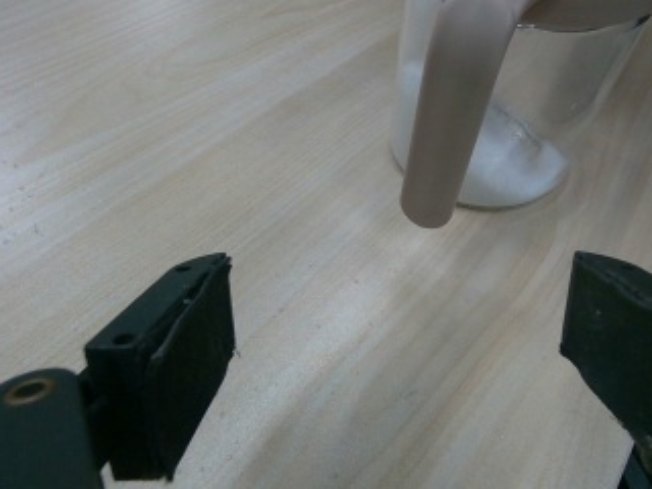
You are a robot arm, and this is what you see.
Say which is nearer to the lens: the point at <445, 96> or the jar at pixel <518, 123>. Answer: Depth-wise, of the point at <445, 96> and the jar at pixel <518, 123>, the nearer is the point at <445, 96>.
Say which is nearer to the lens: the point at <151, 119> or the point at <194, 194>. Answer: Depth-wise, of the point at <151, 119> and the point at <194, 194>, the nearer is the point at <194, 194>.
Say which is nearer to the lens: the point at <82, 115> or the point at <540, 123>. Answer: Depth-wise, of the point at <82, 115> and the point at <540, 123>, the nearer is the point at <540, 123>.
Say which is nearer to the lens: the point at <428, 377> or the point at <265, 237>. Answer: Depth-wise, of the point at <428, 377> and the point at <265, 237>, the nearer is the point at <428, 377>.
